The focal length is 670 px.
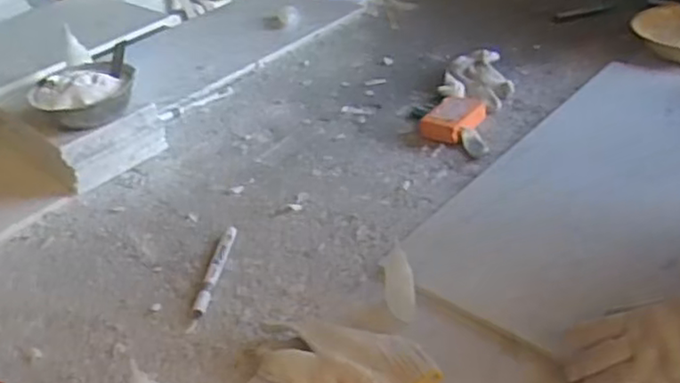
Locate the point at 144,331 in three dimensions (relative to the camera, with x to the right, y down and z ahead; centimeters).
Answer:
(-20.9, 15.0, 72.0)

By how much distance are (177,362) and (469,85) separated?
1.983 ft

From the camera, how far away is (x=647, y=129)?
91.4 centimetres

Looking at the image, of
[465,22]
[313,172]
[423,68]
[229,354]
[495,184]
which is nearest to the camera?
[229,354]

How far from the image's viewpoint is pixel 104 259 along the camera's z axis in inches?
32.36

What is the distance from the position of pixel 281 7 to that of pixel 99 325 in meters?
0.835

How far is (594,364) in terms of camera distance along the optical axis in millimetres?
578

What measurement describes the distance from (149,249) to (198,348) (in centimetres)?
18.4

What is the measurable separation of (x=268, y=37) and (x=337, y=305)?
0.718 metres

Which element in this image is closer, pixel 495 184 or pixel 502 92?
pixel 495 184

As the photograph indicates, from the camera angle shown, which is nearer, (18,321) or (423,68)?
(18,321)

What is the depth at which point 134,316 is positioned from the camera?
0.740 m

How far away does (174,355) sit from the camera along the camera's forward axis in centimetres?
69.1

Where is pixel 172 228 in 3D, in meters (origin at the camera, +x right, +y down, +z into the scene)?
(-0.214, 0.047, 0.860)

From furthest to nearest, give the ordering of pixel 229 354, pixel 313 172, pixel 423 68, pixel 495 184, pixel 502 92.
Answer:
pixel 423 68, pixel 502 92, pixel 313 172, pixel 495 184, pixel 229 354

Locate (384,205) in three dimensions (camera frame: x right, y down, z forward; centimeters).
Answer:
(5.6, 1.8, 85.5)

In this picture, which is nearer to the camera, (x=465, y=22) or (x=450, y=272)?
(x=450, y=272)

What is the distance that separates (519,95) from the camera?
3.410 ft

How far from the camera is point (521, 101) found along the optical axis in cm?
102.3

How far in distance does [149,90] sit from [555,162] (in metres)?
0.671

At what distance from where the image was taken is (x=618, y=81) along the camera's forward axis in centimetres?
99.9

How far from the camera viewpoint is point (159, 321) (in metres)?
0.731

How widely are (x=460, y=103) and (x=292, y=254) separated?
1.187 feet
